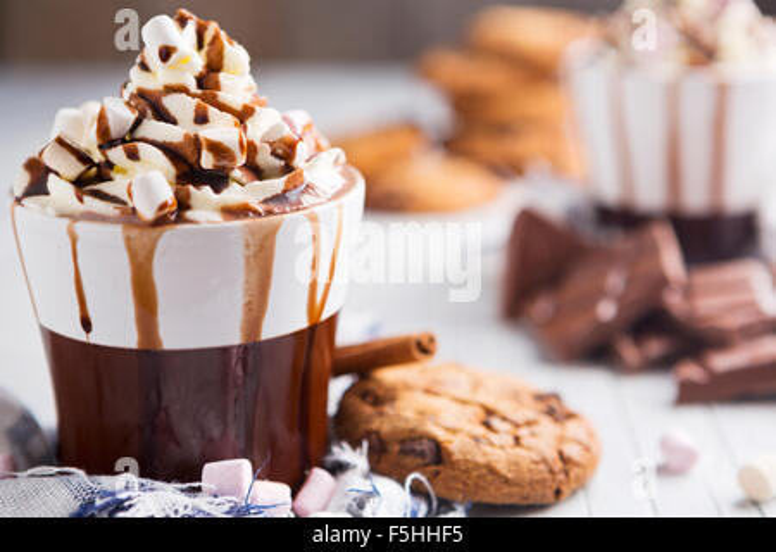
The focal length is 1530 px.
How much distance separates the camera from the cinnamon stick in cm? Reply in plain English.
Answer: Seen from the camera, the cinnamon stick lies at a depth of 41.7 cm.
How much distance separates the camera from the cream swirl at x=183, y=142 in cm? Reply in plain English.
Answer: Seen from the camera, the cream swirl at x=183, y=142 lies at a depth of 36.3 cm.
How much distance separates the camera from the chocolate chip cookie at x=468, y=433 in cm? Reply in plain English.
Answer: Seen from the camera, the chocolate chip cookie at x=468, y=433 lies at a depth of 40.0 cm.
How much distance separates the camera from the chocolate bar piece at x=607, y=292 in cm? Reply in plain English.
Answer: Seen from the camera, the chocolate bar piece at x=607, y=292 lies at a depth of 52.4 cm.
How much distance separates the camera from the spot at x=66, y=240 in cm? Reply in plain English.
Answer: Seen from the camera, the spot at x=66, y=240 lies at a depth of 35.8 cm.
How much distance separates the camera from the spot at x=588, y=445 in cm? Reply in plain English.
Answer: Seen from the camera, the spot at x=588, y=445 lies at a depth of 41.2 cm.
